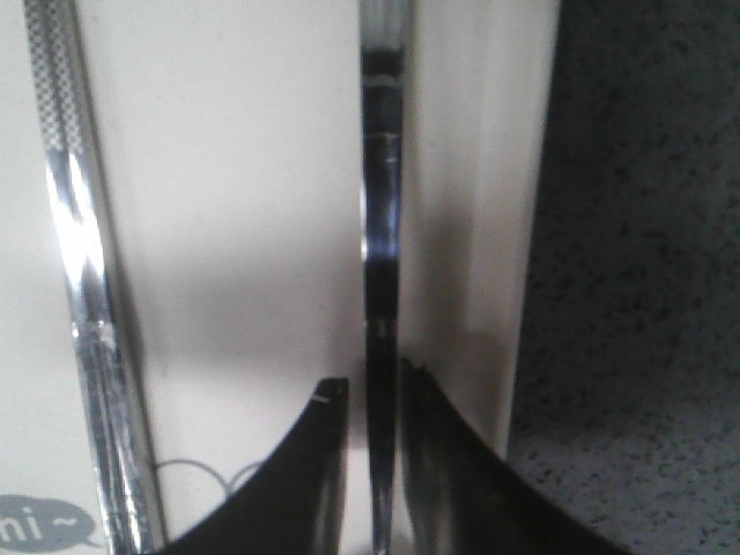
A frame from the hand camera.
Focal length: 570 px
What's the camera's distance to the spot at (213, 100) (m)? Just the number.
0.110
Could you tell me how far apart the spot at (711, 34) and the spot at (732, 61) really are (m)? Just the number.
0.007
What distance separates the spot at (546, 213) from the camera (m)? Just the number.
0.117
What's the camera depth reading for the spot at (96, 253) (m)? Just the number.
0.120
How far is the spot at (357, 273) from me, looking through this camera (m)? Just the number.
0.119
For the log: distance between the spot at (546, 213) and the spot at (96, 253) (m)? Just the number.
0.094
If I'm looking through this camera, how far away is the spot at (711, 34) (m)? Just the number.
0.106
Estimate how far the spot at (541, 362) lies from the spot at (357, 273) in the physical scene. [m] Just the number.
0.046
